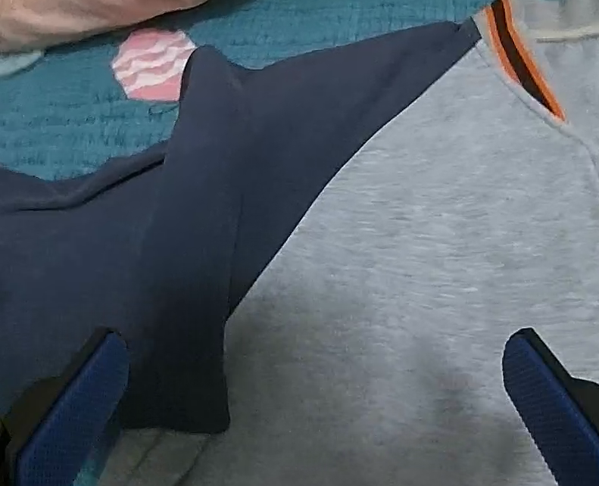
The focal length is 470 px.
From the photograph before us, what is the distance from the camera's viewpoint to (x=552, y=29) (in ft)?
0.878

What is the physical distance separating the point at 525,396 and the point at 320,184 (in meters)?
0.178

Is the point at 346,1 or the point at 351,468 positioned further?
the point at 346,1

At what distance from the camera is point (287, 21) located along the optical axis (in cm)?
36.0

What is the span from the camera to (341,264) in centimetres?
23.6

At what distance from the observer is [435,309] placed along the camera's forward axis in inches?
8.39

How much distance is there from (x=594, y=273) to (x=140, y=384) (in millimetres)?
230

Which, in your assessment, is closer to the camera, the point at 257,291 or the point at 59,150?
the point at 257,291

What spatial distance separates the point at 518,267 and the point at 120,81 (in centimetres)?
35.1

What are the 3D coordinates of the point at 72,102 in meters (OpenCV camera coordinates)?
(-0.214, -0.127, 0.384)

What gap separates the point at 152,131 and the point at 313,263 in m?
0.181

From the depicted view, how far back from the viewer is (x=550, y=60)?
260 millimetres

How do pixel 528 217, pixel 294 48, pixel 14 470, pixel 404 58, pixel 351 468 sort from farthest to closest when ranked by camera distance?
pixel 294 48 → pixel 404 58 → pixel 528 217 → pixel 351 468 → pixel 14 470

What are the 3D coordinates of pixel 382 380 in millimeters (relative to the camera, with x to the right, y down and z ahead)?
(37, 63, 204)

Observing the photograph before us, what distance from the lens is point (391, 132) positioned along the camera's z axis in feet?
0.870

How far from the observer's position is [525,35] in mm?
270

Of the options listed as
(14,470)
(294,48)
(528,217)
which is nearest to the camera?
(14,470)

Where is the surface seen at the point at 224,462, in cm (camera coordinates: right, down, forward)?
(-3.6, 10.5, 20.1)

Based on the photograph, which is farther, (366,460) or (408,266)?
(408,266)

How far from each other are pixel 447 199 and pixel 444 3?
0.197 metres

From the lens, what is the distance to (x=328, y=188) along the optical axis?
0.844 ft

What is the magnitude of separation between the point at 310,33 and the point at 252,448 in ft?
0.991

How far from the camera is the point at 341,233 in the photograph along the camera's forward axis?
0.799 feet
